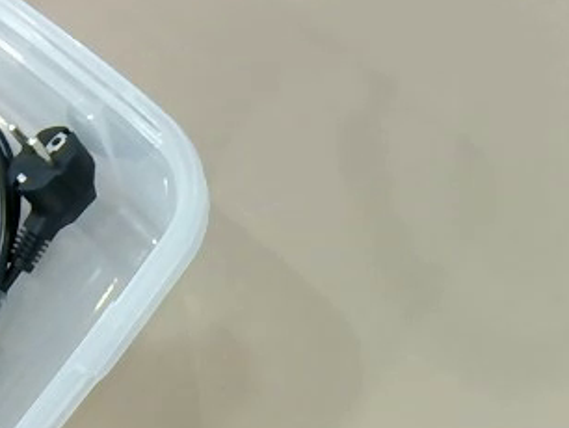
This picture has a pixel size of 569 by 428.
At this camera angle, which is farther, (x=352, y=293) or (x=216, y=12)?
(x=216, y=12)

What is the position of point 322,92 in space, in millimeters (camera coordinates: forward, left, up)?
(373, -21, 68)

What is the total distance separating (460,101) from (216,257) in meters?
0.164

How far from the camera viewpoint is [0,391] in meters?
0.313

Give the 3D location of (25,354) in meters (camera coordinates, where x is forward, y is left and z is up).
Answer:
(0.319, 0.132, -0.068)

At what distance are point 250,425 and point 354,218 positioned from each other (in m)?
0.119

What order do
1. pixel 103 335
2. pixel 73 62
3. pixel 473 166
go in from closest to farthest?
pixel 103 335, pixel 73 62, pixel 473 166

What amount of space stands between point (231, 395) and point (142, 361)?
0.157 feet

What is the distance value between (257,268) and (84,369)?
135 millimetres

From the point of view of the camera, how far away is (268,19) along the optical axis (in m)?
0.384

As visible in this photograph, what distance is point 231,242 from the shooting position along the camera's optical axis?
34.6 centimetres

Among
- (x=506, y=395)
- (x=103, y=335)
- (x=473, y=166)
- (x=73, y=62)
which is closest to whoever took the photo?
(x=103, y=335)

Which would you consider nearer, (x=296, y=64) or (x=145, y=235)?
(x=145, y=235)

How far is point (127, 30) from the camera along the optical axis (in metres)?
0.378

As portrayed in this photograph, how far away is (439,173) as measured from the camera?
363 millimetres

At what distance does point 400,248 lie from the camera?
35.0cm

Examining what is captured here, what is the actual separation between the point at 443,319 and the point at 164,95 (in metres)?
0.192

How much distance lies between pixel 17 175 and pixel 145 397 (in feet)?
0.410

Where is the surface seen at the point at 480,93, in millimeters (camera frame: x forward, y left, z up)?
(379, -113, 72)

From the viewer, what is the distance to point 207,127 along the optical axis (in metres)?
0.363

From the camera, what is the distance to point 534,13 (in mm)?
398

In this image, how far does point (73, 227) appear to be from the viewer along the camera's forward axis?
1.109 ft

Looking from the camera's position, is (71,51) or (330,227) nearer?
(71,51)
